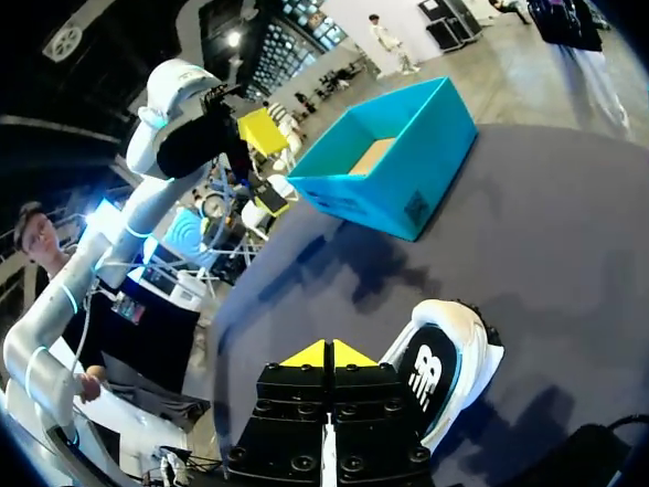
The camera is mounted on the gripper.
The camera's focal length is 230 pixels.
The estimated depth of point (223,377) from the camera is 53.9 cm.
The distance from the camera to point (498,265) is 22.8 cm.
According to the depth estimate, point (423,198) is 33.5 cm from the camera.
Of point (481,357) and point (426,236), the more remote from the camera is point (426,236).
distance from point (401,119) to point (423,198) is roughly 30.5 cm
